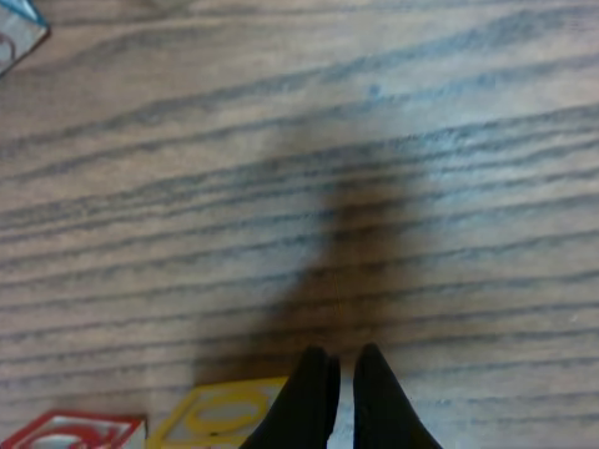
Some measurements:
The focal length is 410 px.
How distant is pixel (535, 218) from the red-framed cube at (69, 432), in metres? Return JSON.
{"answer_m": 0.136}
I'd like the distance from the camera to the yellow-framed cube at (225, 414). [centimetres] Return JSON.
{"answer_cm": 9.9}
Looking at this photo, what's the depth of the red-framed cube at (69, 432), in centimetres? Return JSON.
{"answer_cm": 11.3}
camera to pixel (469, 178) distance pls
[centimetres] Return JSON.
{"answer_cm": 10.1}
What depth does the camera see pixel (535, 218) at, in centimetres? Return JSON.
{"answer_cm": 9.9}
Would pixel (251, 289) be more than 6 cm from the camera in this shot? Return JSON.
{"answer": true}
